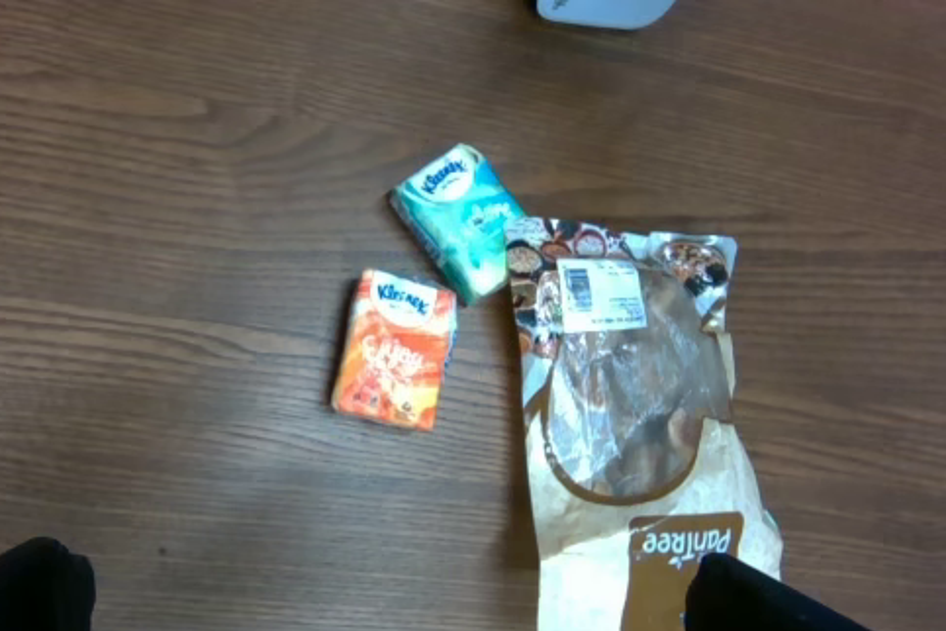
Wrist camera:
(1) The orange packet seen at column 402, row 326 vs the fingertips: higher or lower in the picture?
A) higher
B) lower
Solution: A
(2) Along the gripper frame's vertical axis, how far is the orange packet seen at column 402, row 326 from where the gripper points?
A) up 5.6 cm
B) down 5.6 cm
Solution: B
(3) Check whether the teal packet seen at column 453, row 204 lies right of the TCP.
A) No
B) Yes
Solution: B
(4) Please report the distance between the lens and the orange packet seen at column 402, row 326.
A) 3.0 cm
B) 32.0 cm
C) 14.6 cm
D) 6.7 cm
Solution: B
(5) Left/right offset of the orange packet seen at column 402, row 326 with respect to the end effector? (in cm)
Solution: Right 0.9 cm
